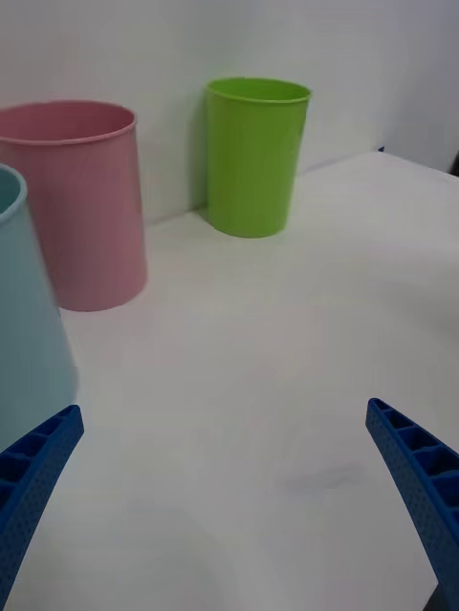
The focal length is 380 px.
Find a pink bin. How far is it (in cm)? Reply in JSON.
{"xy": [81, 177], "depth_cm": 38.5}
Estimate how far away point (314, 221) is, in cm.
71.6
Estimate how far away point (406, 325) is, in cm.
49.1
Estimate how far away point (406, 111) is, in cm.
101.1
